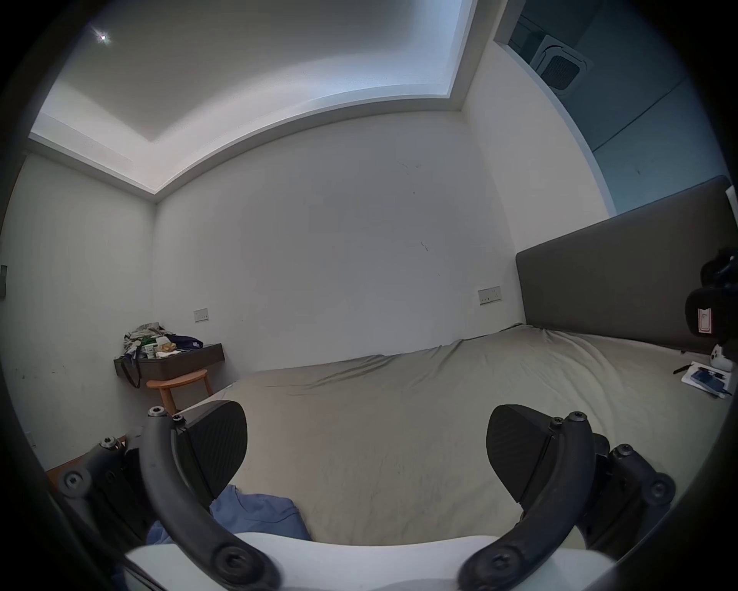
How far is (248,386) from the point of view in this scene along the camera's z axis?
3.525 ft

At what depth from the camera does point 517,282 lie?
51.88 inches

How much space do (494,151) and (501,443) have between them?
1813mm

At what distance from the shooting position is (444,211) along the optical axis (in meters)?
1.370

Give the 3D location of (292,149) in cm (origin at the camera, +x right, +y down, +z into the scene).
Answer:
(-62.5, -120.4, 145.0)

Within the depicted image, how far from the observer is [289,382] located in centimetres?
110.3

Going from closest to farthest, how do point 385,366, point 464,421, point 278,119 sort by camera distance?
point 464,421 < point 385,366 < point 278,119

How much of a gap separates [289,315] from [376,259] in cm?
69.4

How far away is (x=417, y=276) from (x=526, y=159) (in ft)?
3.455

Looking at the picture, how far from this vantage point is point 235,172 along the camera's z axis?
1470 mm

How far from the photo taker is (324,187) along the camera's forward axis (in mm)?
1426

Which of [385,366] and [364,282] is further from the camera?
[364,282]

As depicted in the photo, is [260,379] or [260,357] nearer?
[260,379]

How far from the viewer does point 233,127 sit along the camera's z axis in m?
1.373

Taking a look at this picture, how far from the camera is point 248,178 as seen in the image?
146.2 centimetres

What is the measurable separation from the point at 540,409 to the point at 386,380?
0.655 meters

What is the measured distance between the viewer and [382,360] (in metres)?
1.244

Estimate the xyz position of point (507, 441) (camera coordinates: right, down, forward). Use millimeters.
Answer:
(56, 59, 65)

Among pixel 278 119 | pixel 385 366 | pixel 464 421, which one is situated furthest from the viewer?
pixel 278 119

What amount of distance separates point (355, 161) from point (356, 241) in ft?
2.097

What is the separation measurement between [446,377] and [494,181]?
1.463 meters

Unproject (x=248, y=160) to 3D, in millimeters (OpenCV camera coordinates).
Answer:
(-1053, -1186, 1468)

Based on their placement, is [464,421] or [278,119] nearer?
[464,421]
